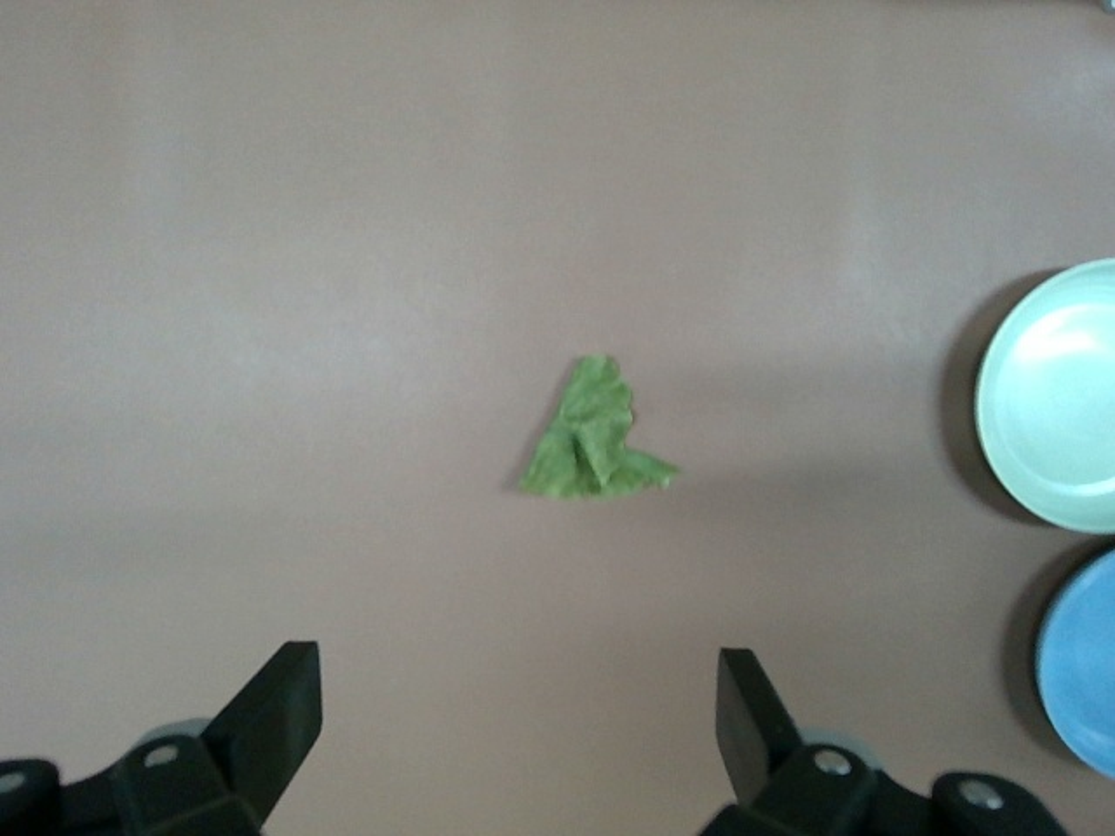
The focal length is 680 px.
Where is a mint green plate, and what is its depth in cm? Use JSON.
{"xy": [1047, 373], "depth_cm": 49.5}
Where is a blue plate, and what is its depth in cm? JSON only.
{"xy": [1074, 660], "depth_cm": 51.6}
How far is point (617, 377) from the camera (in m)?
0.50
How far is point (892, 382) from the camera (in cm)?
50.6
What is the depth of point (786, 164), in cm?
49.0
